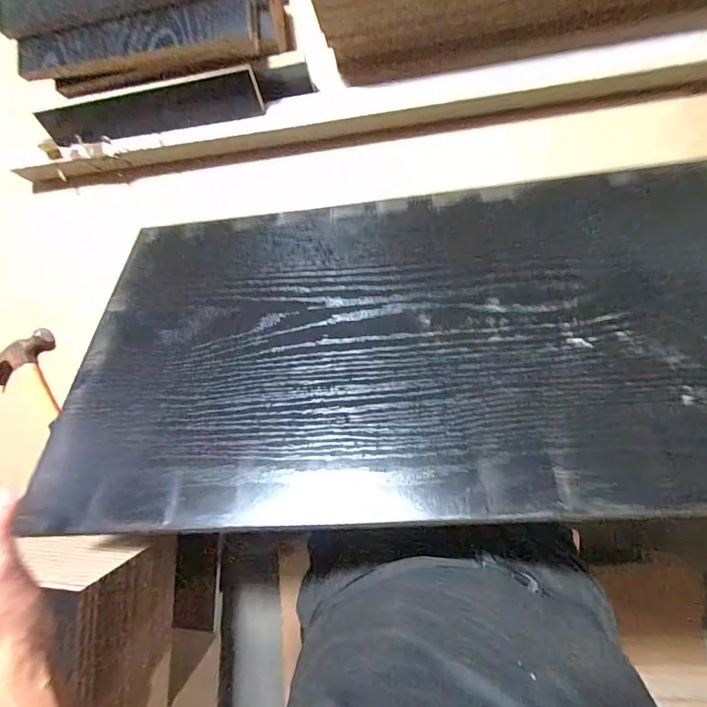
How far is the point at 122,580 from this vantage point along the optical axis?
0.821 meters

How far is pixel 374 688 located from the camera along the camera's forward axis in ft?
0.836

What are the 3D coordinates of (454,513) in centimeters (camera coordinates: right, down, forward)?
(7.8, 12.3, 33.6)

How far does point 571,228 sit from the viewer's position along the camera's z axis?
0.485 metres

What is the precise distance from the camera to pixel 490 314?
43.5cm

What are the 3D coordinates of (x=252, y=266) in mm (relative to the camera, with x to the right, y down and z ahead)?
(-120, -104, 520)

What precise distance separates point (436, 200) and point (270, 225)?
0.213m

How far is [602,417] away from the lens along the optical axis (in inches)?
14.31

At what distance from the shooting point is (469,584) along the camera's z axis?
361 millimetres

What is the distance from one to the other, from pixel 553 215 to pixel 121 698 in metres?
1.123

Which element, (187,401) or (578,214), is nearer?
(187,401)

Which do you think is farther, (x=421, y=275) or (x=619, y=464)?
(x=421, y=275)

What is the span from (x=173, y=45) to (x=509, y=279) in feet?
1.512

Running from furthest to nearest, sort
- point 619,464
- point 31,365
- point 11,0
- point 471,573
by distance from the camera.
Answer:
point 31,365
point 11,0
point 471,573
point 619,464

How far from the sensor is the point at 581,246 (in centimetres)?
46.7

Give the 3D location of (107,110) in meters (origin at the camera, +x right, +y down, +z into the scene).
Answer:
(-0.301, -0.298, 0.536)

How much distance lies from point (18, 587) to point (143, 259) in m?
0.369

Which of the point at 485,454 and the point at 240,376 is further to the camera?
the point at 240,376

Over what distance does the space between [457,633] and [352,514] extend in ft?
0.349

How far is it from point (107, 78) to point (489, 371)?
0.550 metres

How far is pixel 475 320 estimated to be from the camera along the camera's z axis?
0.432 m

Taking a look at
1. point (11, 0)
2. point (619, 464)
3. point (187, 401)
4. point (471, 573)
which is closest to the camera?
point (619, 464)

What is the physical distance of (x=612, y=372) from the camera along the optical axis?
0.384 m
